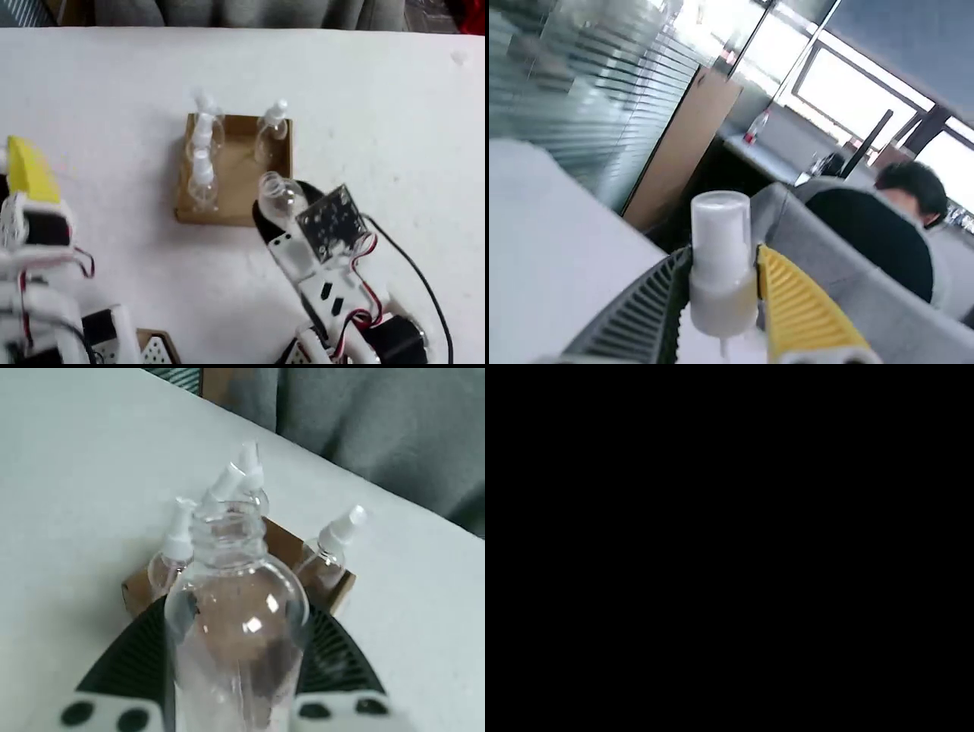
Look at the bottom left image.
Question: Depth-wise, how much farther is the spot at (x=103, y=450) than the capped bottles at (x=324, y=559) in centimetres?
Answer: 16.6 centimeters.

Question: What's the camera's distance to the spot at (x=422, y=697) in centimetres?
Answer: 31.8 centimeters.

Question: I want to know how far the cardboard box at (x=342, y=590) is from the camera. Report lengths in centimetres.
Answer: 30.1 centimeters.

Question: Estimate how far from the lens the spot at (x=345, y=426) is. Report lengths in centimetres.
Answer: 48.1 centimeters.

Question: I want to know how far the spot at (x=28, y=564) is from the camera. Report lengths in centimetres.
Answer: 32.7 centimeters.

